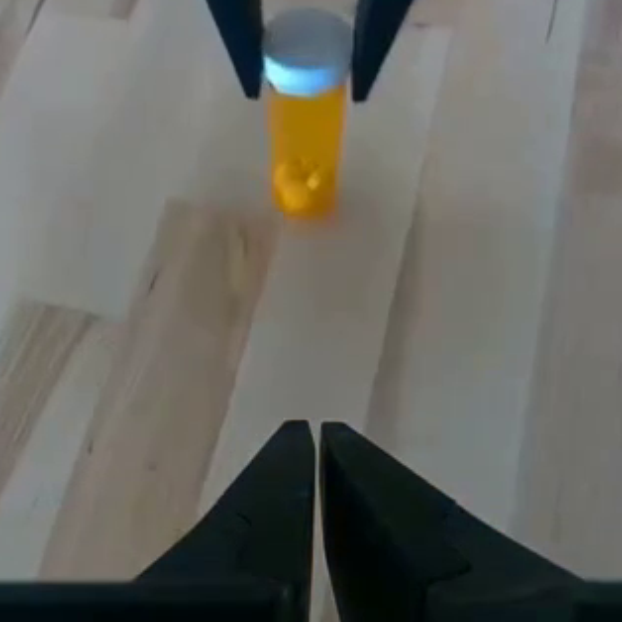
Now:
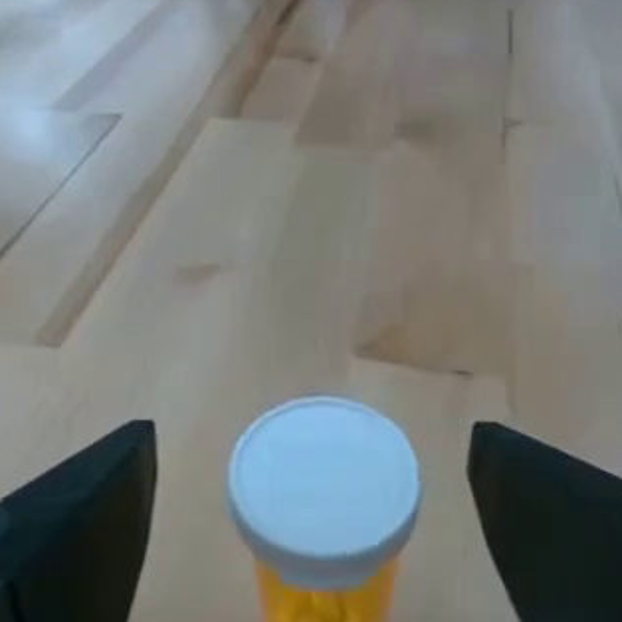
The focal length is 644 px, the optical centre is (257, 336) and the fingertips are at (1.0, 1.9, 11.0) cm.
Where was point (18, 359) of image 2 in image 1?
[101, 30]
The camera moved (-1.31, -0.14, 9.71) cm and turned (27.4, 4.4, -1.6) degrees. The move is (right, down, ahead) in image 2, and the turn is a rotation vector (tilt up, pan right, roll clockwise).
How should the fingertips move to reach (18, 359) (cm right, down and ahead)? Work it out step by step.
In image 1: (101, 30)
Lens distortion: small
With the camera's turn undone = (101, 30) rotated by (-27.4, -4.4, 1.6) degrees = (69, 351)
Shift in x = 69 - 18 = 51 px
Pixels from centre = 69 - 257 = -188 px
Depth = (focal length * move right - pixels from centre * move ahead) / shift = (644 * (-1.31) - (-188) * 9.71) / 51 = (-843.64 - (-1825.48)) / 51 = 981.84 / 51 = 19.3 cm
Right of the camera = (x - centre x) * depth / focal length = (18 - 257) * 19.3 / 644 = -7.2 cm
Down from the camera = (y - centre y) * depth / focal length = (359 - 336) * 19.3 / 644 = 0.7 cm
Offset = (right, down, depth) - fingertips = (-7.2, 0.7, 19.3) - (1.0, 1.9, 11.0) = (-8.2, -1.2, 8.3) cm
Between the fingers? no
